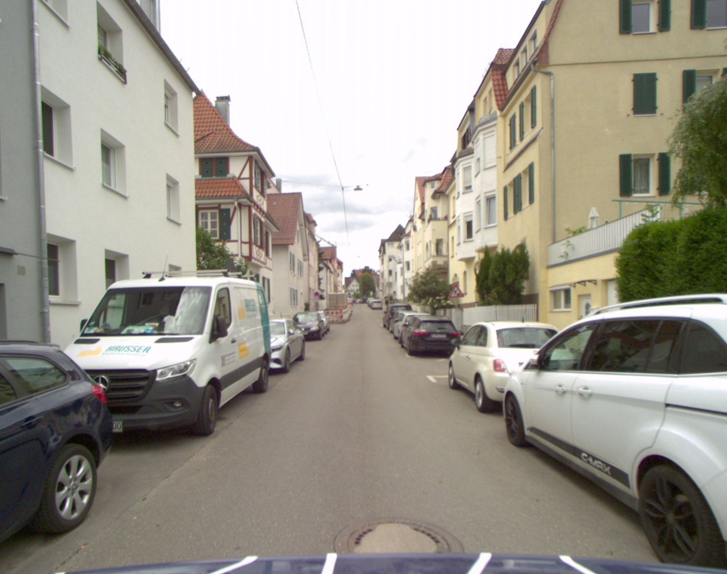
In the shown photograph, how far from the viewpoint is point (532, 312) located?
19528mm

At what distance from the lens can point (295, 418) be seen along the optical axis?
7.33m

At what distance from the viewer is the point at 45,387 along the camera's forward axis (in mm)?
3386

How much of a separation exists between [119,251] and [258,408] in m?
5.47

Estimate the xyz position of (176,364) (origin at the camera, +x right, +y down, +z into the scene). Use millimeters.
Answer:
(-2333, 967, 5415)

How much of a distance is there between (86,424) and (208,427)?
2.35m

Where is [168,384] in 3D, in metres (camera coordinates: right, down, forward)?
(-2.39, 1.19, 5.32)

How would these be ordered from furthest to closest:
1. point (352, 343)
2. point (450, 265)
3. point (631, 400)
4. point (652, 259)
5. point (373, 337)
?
point (450, 265) > point (373, 337) > point (352, 343) > point (652, 259) > point (631, 400)

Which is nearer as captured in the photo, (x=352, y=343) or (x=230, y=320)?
(x=230, y=320)

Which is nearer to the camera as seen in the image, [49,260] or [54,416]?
[54,416]

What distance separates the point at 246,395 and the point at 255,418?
2.14 metres

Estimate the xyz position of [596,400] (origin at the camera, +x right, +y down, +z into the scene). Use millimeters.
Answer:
(1818, 901, 3651)

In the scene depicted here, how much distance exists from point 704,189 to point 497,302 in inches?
524

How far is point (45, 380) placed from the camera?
3388 millimetres

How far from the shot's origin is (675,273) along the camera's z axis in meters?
10.1

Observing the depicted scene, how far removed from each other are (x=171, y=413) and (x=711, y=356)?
4.99 m

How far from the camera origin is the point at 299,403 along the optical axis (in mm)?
8535

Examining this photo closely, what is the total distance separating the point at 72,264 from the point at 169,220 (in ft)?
17.4

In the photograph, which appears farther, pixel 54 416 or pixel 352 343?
pixel 352 343

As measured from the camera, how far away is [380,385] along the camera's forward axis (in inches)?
413

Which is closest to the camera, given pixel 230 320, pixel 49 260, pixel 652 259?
pixel 230 320

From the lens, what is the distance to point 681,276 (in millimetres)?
9966

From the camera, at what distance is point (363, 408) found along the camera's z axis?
8.06 m
